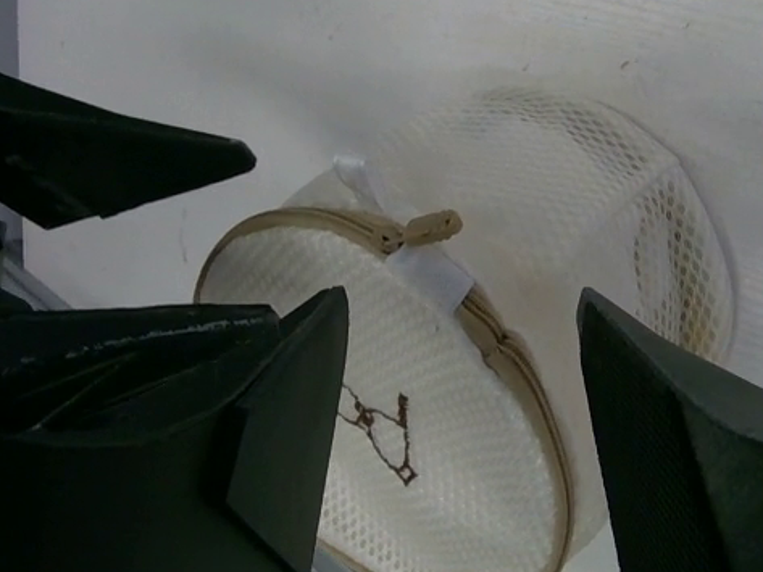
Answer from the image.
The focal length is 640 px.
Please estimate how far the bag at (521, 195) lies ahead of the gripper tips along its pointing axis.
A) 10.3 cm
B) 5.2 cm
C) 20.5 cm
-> B)
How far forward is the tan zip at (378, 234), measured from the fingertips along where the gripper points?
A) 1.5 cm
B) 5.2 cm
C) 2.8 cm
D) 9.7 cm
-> C)
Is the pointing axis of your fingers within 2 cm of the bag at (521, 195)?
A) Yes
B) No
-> B)
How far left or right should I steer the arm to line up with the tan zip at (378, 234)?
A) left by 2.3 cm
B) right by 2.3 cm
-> A)
